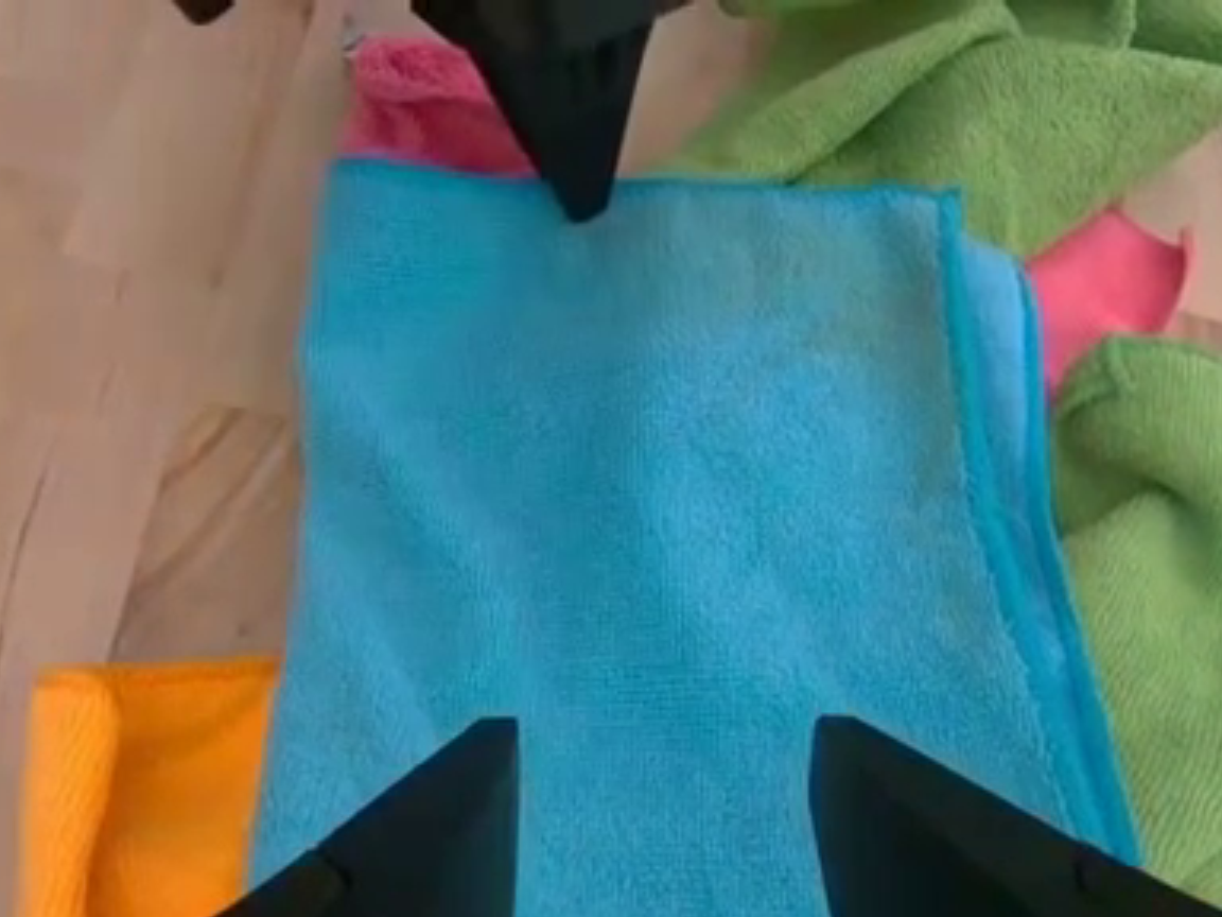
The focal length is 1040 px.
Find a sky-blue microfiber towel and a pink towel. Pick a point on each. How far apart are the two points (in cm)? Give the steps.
Sky-blue microfiber towel: pixel (679, 523), depth ≈ 25.4 cm
Pink towel: pixel (424, 122), depth ≈ 30.8 cm
Difference across the image ≈ 14.2 cm
Depth difference = 30.8 - 25.4 = 5.4 cm
Total distance = √(difference across the image² + depth difference²) = √(14.2² + 5.4²) = 15.2 cm
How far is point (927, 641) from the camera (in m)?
0.233
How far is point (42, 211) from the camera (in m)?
0.291
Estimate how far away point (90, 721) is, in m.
0.216
